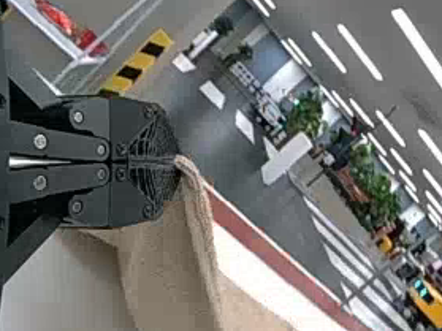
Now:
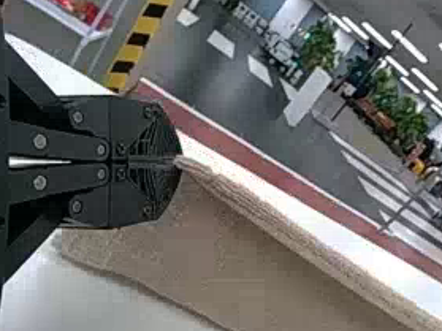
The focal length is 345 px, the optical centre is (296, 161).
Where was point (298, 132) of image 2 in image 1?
[272, 191]
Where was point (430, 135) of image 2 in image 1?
[401, 215]
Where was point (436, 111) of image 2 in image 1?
[409, 193]
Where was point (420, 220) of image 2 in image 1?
[382, 302]
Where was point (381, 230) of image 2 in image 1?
[340, 305]
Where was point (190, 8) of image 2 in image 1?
[190, 57]
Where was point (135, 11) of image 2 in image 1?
[133, 47]
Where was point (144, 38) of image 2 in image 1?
[136, 73]
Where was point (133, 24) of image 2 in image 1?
[128, 58]
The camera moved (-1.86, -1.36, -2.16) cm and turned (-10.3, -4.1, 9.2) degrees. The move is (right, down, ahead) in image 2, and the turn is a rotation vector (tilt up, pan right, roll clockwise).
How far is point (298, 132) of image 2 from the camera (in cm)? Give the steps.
Match in image 1: (272, 191)
Lens distortion: small
With the camera's turn undone = (272, 191) rotated by (10.3, 4.1, -9.2) degrees = (297, 131)
Parallax in x = 297 - 298 = -1 px, too small to triangulate
Depth by eye ≈ 506.9 cm
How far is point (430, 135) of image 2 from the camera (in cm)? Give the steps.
Match in image 1: (401, 215)
Lens distortion: small
With the camera's turn undone = (401, 215) rotated by (10.3, 4.1, -9.2) degrees = (430, 134)
Parallax in y = 134 - 135 = -1 px, too small to triangulate
Depth by eye ≈ 943.8 cm
